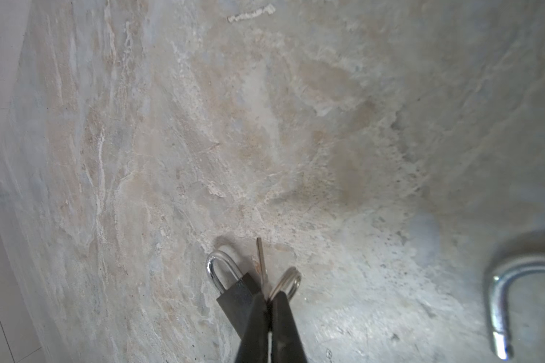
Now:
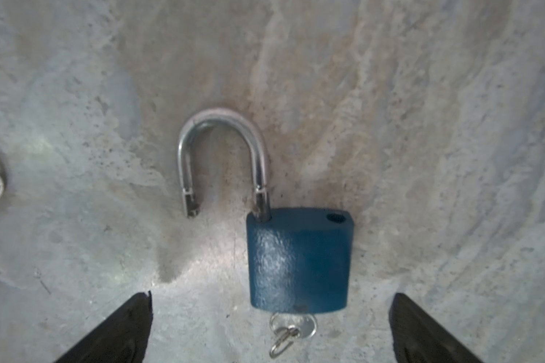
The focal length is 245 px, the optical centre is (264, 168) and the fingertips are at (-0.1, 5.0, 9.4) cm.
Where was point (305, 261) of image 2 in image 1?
out of view
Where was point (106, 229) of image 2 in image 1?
[393, 337]
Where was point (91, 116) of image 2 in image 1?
[390, 245]
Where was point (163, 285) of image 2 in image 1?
out of view
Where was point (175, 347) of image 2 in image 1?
out of view
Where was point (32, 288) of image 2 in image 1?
out of view
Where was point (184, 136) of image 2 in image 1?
[502, 282]
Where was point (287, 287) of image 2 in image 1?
out of view
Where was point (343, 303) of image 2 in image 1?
out of view
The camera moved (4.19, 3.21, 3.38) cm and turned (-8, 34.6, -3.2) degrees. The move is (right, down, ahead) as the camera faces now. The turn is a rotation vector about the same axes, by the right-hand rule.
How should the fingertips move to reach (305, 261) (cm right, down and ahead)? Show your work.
Match in image 1: out of view, so can't triangulate
Depth ≈ 8.5 cm
Right of the camera ≈ 1.4 cm
Down from the camera ≈ 3.0 cm
Offset = (right, down, depth) − fingertips = (1.4, 3.0, 8.5) − (-0.1, 5.0, 9.4) = (1.5, -2.0, -0.9) cm
Between the fingers? no
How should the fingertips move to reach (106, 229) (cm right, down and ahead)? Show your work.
Match in image 1: (393, 337)
Lens distortion: small
Without the rotation = (393, 337) rotated by (8, -34.6, 3.2) degrees = (224, 279)
Disparity in x = 224 − 106 = 118 px
Pixels from centre = 224 − 264 = -40 px
Depth = (focal length × move right − pixels from centre × move ahead) / disparity = (245 × 4.19 − (-40) × 3.38) / 118 = (1026.55 − (-135.2)) / 118 = 1161.75 / 118 = 9.8 cm
Right of the camera ≈ -6.3 cm
Down from the camera ≈ 2.3 cm
Offset = (right, down, depth) − fingertips = (-6.3, 2.3, 9.8) − (-0.1, 5.0, 9.4) = (-6.2, -2.7, 0.4) cm
Between the fingers? no
